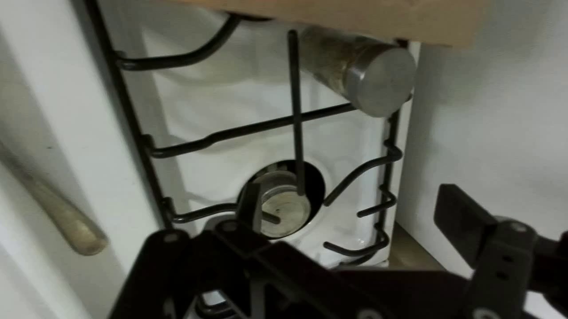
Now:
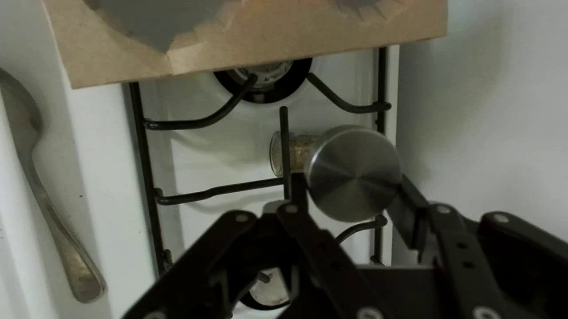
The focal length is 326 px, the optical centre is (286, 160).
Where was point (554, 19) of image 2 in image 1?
out of view
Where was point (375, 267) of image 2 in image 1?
on the gripper
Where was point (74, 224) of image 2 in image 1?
[56, 181]
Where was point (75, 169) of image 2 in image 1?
[42, 121]
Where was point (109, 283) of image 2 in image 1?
[110, 235]
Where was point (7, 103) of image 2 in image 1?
out of view
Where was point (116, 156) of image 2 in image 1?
[90, 101]
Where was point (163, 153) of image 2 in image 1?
[147, 90]
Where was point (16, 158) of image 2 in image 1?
out of view
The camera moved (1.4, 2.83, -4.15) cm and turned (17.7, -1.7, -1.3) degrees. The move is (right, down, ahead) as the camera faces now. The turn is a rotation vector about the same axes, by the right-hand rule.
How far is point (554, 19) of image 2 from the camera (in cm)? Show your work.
Same point in image 1: out of view, so can't triangulate
Depth by eye ≈ 23.8 cm
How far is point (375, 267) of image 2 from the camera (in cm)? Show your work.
Same point in image 1: it moves with the camera, so can't triangulate
Depth by eye ≈ 9.8 cm
